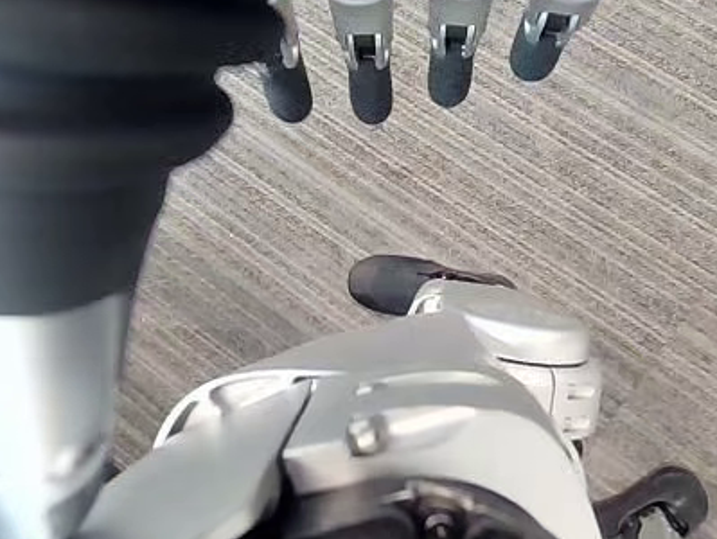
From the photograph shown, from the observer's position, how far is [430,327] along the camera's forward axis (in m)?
0.183

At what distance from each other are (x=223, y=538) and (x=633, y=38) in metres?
0.667

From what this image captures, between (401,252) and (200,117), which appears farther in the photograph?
(401,252)

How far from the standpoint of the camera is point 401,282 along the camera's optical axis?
0.594 meters

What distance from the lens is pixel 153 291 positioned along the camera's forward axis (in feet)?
2.353

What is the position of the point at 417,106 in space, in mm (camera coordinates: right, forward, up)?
(71, 639, 195)

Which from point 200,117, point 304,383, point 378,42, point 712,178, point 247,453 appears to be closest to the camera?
point 200,117

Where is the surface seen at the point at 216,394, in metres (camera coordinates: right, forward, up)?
(-0.037, 0.146, -0.032)

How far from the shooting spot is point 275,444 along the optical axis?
0.091m

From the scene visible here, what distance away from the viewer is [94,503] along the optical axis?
0.260 feet

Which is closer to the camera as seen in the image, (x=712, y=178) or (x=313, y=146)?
(x=712, y=178)

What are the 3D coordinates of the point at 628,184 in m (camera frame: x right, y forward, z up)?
(0.292, 0.576, 0.092)

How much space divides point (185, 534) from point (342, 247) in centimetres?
58.3

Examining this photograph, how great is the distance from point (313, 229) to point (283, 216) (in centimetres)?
4.4

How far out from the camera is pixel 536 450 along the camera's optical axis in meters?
0.091

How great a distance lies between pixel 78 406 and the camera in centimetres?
6.4

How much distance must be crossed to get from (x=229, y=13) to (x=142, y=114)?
1.3cm

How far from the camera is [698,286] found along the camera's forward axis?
0.554 meters

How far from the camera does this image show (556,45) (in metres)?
0.151

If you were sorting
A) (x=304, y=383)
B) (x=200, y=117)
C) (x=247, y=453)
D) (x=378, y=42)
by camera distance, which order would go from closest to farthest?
(x=200, y=117)
(x=247, y=453)
(x=304, y=383)
(x=378, y=42)

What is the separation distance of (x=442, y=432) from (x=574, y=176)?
0.564m

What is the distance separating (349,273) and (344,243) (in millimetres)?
38

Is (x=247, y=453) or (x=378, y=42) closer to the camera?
(x=247, y=453)
